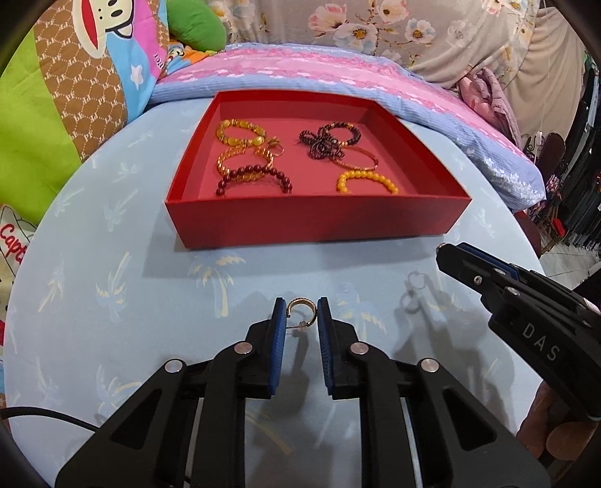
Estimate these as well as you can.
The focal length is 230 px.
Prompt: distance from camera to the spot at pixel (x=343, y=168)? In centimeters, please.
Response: 24.7

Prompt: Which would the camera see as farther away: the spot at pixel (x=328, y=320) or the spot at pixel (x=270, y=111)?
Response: spot at pixel (x=270, y=111)

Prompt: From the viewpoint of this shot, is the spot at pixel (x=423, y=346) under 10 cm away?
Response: no

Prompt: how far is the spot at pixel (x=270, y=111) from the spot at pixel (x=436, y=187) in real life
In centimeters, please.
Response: 25.0

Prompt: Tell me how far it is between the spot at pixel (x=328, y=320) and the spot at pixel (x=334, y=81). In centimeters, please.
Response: 51.6

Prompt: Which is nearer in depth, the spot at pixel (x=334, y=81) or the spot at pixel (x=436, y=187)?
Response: spot at pixel (x=436, y=187)

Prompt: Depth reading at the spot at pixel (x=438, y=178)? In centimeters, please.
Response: 20.2

